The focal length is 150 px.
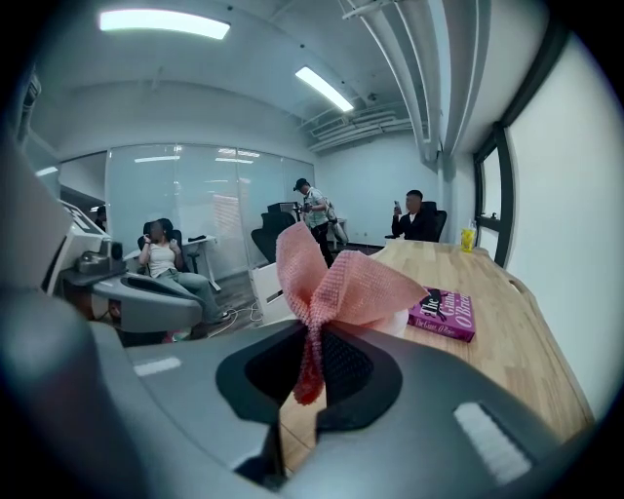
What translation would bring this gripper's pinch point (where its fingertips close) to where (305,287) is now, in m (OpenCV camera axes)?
(0.000, -0.022, 0.004)

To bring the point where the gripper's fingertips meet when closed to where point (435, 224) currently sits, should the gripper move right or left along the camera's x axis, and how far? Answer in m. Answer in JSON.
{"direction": "right", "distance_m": 1.343}

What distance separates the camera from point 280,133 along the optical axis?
2.888 m

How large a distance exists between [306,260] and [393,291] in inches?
2.88

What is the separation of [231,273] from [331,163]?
3.707m

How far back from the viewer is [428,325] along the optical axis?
256mm

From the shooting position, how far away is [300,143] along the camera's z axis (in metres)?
3.402

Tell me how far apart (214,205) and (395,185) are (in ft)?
11.836

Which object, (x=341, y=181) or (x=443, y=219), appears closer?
(x=443, y=219)

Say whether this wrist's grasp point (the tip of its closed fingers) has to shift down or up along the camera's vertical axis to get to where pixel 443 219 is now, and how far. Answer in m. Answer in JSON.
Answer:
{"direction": "up", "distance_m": 0.354}

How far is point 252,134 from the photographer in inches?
95.05

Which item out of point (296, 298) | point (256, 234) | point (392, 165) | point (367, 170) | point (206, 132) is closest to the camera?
point (296, 298)

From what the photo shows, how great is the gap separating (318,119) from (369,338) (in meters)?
4.139

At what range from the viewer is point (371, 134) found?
2657 mm

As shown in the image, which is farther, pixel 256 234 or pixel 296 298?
pixel 256 234

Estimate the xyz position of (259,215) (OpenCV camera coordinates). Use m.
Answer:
(-1.116, -0.630, 2.881)

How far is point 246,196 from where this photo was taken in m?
2.607

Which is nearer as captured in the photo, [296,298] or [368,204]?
[296,298]

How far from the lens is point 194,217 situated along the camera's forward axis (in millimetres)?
1951

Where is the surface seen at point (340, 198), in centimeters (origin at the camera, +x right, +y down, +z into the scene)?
(72.3, -130.6, 383.0)

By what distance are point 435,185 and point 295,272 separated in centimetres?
346.1

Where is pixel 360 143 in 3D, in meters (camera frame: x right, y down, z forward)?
(1.145, -2.553, 3.117)

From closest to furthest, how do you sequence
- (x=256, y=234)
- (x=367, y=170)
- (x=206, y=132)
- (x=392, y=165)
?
(x=256, y=234) → (x=206, y=132) → (x=392, y=165) → (x=367, y=170)

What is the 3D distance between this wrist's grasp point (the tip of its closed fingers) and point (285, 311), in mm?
463

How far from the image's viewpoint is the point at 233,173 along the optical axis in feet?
7.718

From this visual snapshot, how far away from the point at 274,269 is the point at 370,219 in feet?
11.117

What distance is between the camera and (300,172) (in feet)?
11.841
